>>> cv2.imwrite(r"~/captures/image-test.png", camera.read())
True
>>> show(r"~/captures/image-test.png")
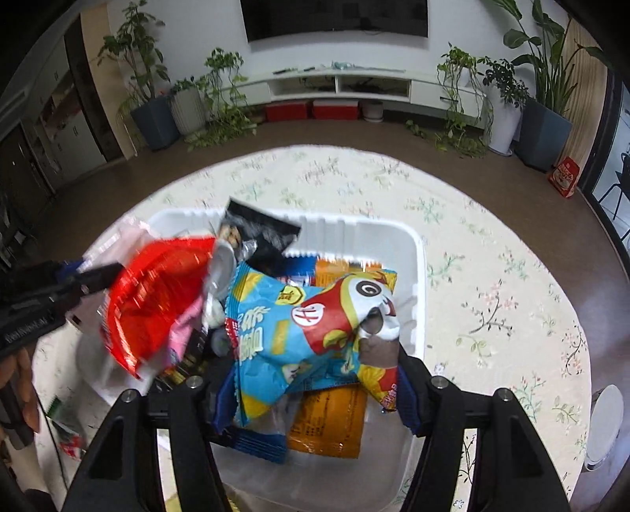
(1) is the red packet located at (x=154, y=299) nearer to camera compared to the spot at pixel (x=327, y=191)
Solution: yes
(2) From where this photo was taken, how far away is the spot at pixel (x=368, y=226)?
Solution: The spot at pixel (x=368, y=226) lies at roughly 17 centimeters from the camera.
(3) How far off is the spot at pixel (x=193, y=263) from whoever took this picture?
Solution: The camera sees the spot at pixel (x=193, y=263) at a depth of 13 centimeters.
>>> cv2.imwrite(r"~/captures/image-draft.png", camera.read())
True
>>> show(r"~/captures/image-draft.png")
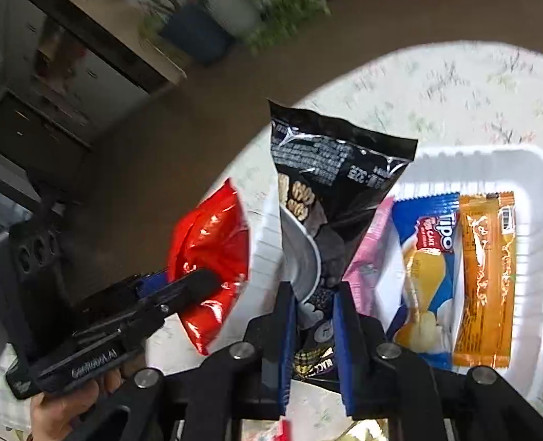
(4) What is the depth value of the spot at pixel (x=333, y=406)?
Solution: The estimated depth of the spot at pixel (x=333, y=406) from the camera is 21 centimeters.
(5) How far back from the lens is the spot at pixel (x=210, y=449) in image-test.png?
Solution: In camera coordinates, the spot at pixel (x=210, y=449) in image-test.png has a depth of 5 centimeters.
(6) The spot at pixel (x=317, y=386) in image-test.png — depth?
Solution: Along the camera's viewing axis, the spot at pixel (x=317, y=386) in image-test.png is 11 centimeters out.
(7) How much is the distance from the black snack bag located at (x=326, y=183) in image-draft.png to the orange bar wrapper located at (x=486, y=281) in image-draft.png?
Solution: In the real scene, the black snack bag located at (x=326, y=183) in image-draft.png and the orange bar wrapper located at (x=486, y=281) in image-draft.png are separated by 14 centimeters, point to point.
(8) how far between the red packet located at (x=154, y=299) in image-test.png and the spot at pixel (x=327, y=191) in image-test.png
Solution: The vector from the red packet located at (x=154, y=299) in image-test.png to the spot at pixel (x=327, y=191) in image-test.png has a length of 19 centimeters.
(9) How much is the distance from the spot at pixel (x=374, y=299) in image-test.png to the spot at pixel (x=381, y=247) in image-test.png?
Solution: From the spot at pixel (x=374, y=299) in image-test.png to the spot at pixel (x=381, y=247) in image-test.png it is 10 centimeters.
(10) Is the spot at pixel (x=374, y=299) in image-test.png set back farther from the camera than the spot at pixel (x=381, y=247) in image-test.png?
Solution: no
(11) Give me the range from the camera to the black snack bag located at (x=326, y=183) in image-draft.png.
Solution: In camera coordinates, the black snack bag located at (x=326, y=183) in image-draft.png has a depth of 10 centimeters.
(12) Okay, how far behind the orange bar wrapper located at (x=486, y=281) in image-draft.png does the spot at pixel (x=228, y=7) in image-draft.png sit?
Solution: Compared with the orange bar wrapper located at (x=486, y=281) in image-draft.png, the spot at pixel (x=228, y=7) in image-draft.png is farther from the lens by 150 centimeters.
